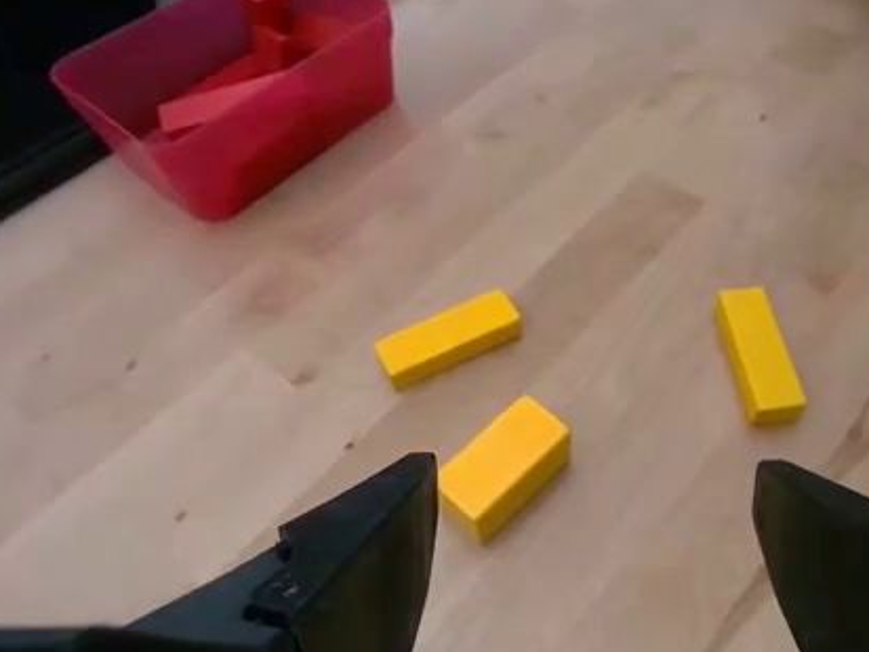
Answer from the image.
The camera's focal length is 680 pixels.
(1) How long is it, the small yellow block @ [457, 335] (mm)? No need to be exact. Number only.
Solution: 75
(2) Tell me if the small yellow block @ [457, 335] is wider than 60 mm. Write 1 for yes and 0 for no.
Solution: 0
